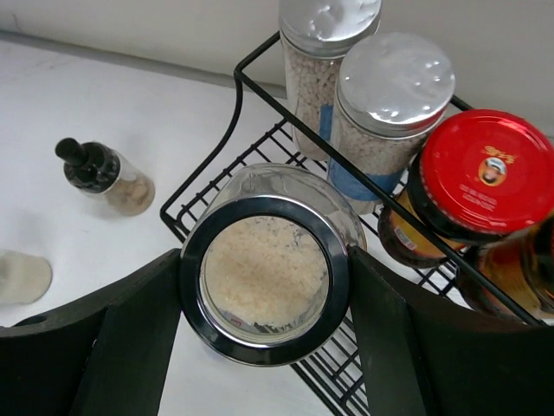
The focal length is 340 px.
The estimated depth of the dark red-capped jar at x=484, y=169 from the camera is 167 mm.
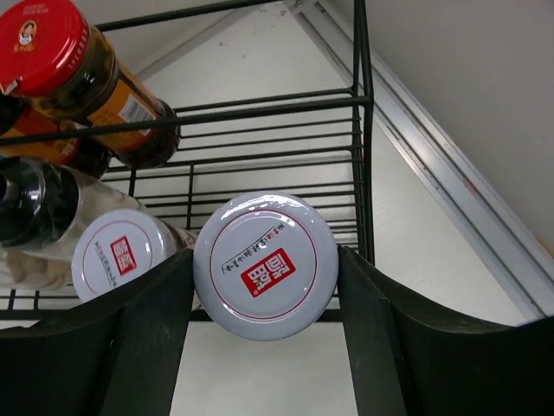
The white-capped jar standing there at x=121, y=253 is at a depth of 190 mm.
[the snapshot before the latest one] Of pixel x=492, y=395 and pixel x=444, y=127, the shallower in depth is pixel x=492, y=395.
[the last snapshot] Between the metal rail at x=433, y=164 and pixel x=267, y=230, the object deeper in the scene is the metal rail at x=433, y=164.
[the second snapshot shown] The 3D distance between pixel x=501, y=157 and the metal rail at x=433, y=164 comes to 72 mm.
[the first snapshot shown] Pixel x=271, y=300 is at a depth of 136 mm.
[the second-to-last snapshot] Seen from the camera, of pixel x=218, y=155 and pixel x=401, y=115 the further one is pixel x=218, y=155.
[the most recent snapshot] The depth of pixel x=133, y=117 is 246 mm.
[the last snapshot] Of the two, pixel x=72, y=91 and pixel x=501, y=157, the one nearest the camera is pixel x=72, y=91.
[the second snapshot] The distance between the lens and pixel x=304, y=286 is 130 mm.
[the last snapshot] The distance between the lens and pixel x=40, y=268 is 264 mm.
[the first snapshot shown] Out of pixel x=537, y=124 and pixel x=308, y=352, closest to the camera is pixel x=308, y=352.
